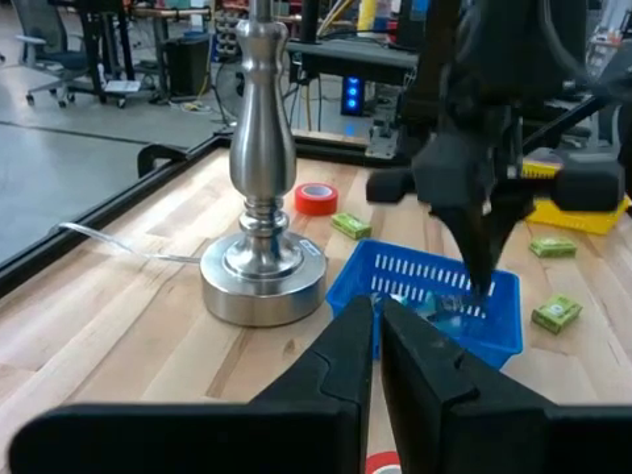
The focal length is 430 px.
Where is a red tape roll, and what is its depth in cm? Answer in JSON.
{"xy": [316, 196], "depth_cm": 60.3}
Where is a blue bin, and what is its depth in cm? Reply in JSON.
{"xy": [387, 269], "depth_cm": 43.4}
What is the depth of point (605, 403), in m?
0.342
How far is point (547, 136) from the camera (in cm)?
78.7
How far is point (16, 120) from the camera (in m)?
3.208
